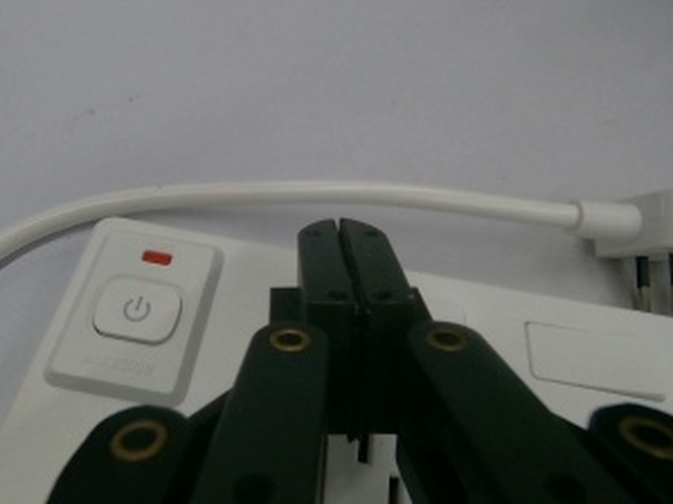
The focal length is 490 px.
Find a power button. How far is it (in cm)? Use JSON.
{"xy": [138, 304], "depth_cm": 10.7}
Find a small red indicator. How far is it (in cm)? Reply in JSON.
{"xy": [154, 257], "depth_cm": 11.4}
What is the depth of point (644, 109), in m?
0.201
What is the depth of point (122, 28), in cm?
20.3
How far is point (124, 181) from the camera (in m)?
0.159
